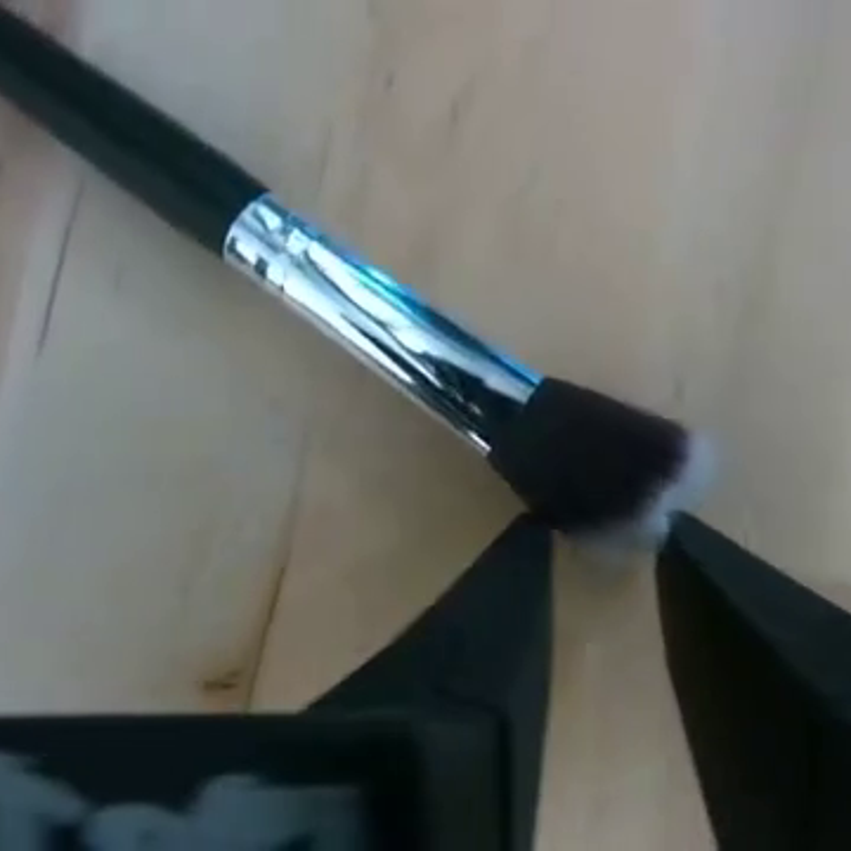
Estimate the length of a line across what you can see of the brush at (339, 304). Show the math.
Physical span ≈ 11.1 cm
Edges: (12, 103), (672, 510)
Apparent span = √((672 − 12)² + (510 − 103)²) = 775 px
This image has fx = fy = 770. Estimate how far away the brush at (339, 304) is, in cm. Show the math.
Distance = focal length × physical span ÷ apparent span = 770 × 11.1 ÷ 775 = 11.0 cm
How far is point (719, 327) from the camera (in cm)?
11.7
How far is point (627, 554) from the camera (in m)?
0.115
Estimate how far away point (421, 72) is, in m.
0.117
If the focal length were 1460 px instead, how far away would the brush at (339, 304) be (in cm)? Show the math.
Distance = focal length × physical span ÷ apparent span = 1460 × 11.1 ÷ 775 = 20.9 cm
